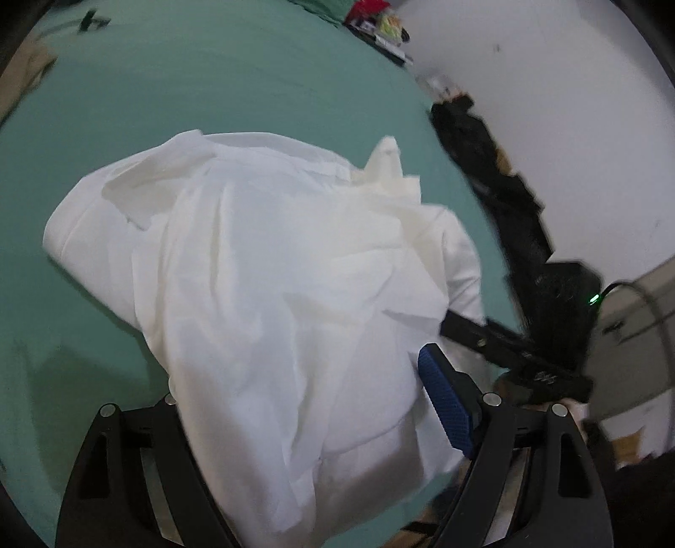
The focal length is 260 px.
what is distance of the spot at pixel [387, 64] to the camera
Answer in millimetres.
Around 767 mm.

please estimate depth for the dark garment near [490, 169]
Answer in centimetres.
Looks like 56.3 cm.

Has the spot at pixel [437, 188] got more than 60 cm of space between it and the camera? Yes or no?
no

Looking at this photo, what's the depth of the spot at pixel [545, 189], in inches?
It's roughly 55.6 in from the lens.

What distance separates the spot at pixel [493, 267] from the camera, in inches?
That's 17.8 in.

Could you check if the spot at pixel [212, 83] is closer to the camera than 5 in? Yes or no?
no

